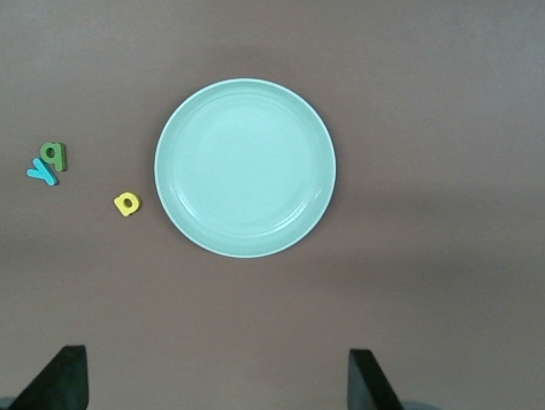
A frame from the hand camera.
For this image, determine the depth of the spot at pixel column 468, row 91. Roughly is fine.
Depth: 50 cm.
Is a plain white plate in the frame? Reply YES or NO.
NO
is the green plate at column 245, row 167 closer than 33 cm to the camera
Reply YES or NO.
NO
